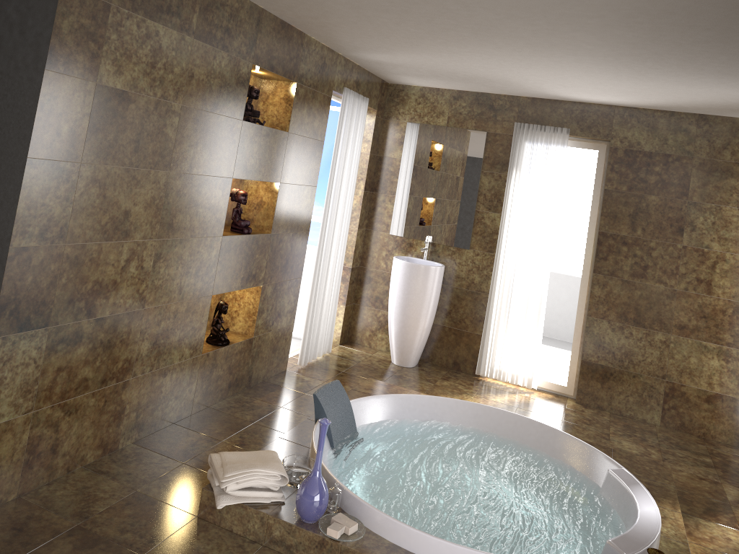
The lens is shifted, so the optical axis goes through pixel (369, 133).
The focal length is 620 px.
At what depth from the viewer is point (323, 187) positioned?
591 cm

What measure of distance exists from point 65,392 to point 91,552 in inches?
27.1

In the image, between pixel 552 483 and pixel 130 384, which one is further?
pixel 552 483

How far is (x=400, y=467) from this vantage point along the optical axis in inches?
130

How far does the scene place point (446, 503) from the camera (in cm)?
299

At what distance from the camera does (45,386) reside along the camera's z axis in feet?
8.83

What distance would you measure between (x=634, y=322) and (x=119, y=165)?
4.18 m

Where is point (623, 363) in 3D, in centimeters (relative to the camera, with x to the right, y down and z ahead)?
(205, 186, 504)

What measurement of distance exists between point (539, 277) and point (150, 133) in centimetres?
359

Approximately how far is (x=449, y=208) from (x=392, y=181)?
24.0 inches

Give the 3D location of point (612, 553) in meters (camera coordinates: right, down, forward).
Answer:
(1.02, 1.76, 2.61)

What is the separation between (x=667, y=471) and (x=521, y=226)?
84.5 inches

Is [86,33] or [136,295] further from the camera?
[136,295]

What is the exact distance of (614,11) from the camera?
2886mm

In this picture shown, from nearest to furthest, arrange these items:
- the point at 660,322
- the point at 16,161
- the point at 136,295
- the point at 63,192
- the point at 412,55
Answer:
1. the point at 16,161
2. the point at 63,192
3. the point at 136,295
4. the point at 412,55
5. the point at 660,322

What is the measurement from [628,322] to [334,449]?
286 cm

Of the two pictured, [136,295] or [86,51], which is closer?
[86,51]

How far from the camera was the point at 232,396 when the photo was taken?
4.11m

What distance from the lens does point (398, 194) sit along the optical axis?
590 centimetres

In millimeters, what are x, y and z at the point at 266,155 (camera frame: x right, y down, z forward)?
(-683, 145, 4145)

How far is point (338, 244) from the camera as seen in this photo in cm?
532

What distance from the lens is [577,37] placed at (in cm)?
341

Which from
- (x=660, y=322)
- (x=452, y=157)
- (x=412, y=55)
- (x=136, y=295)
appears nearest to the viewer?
(x=136, y=295)
